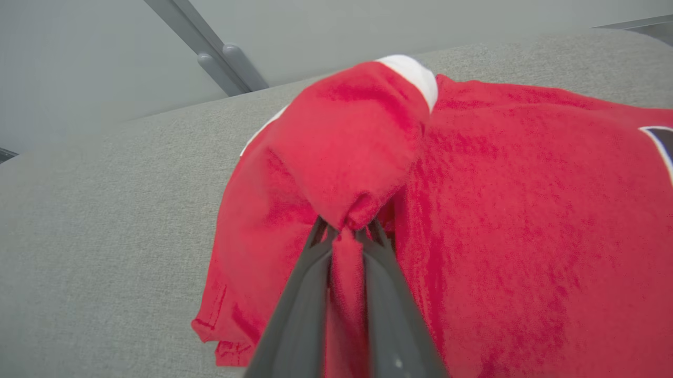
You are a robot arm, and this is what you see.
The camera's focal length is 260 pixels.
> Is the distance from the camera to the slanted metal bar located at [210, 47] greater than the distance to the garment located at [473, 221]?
Yes
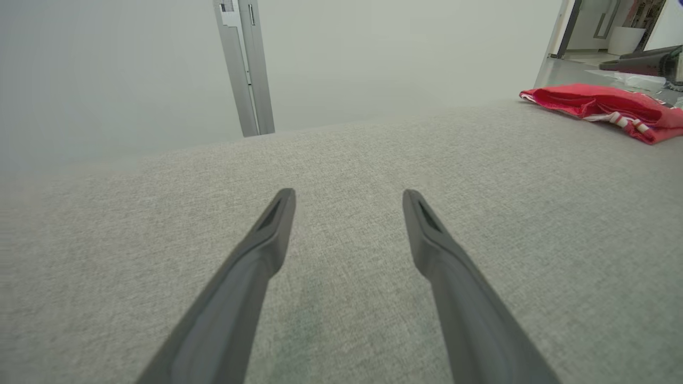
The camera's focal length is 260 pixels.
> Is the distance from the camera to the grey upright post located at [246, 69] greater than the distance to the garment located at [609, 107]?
Yes
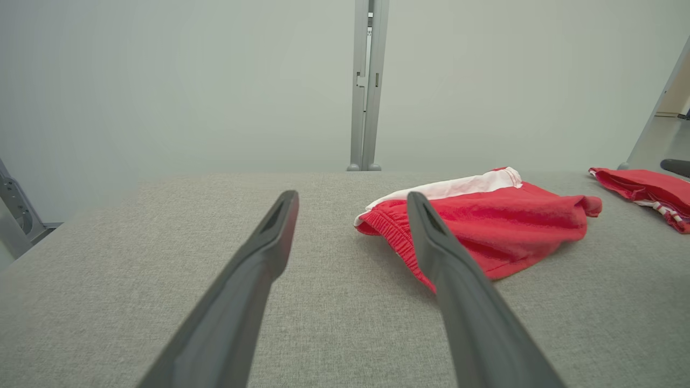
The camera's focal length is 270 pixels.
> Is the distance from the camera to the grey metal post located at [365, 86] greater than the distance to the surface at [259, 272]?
Yes
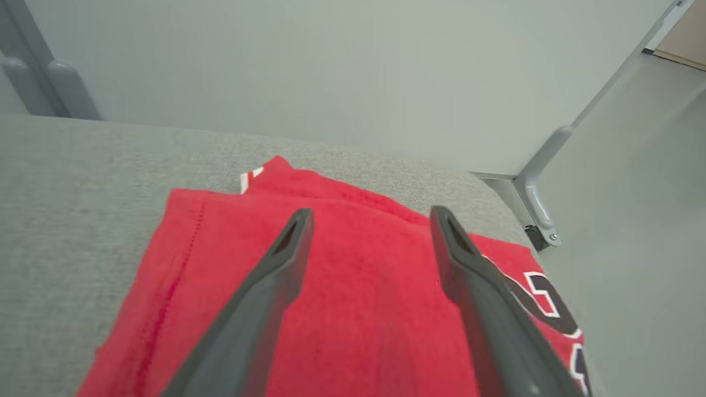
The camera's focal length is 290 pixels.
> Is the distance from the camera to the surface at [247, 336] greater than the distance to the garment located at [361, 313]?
No
